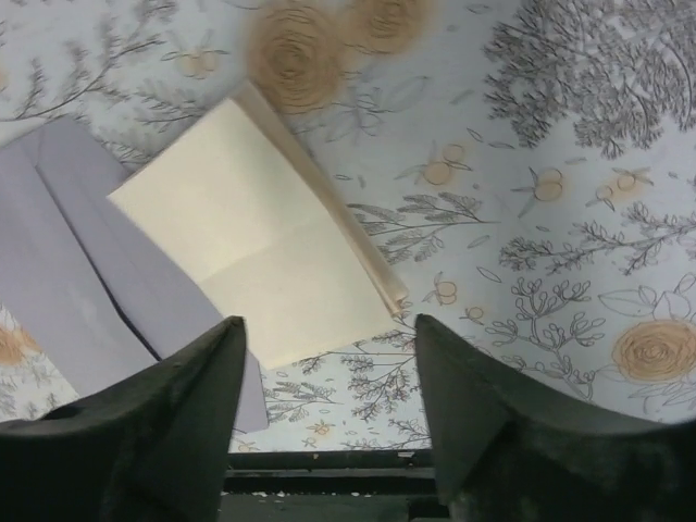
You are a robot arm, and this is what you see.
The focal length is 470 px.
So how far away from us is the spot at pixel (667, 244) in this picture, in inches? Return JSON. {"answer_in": 8.2}
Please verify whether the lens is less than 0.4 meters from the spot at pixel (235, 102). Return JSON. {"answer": true}
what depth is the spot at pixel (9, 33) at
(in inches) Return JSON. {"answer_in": 8.3}
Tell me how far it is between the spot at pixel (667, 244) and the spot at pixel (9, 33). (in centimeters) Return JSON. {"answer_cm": 31.1}
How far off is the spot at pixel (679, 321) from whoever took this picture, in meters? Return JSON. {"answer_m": 0.225}
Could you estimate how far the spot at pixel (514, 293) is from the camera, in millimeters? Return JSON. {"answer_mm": 232}
